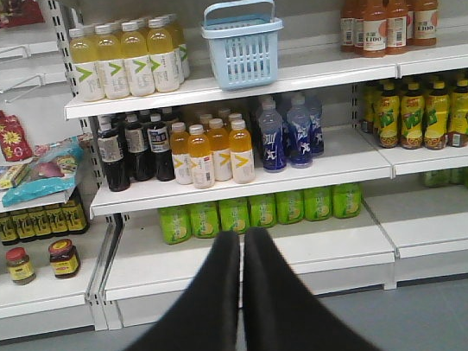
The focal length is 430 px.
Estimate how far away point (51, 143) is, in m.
1.49
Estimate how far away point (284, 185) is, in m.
1.25
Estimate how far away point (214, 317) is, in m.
0.07
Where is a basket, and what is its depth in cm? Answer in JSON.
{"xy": [243, 47], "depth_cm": 104.2}
